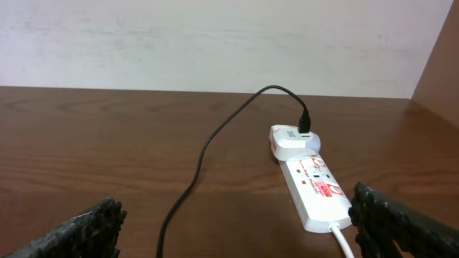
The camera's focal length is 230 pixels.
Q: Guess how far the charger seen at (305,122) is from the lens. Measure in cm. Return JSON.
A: {"answer_cm": 35.0}
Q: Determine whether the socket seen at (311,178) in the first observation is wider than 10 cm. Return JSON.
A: {"answer": false}
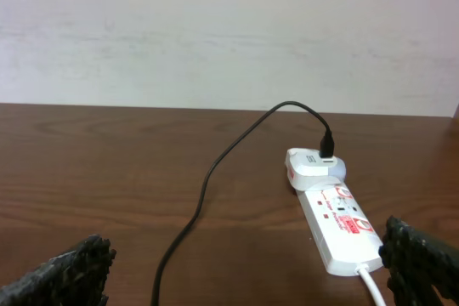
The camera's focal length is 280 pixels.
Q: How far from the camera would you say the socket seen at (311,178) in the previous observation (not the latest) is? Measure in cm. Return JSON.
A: {"answer_cm": 31.3}
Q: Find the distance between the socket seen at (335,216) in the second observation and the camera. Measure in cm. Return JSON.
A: {"answer_cm": 30.7}
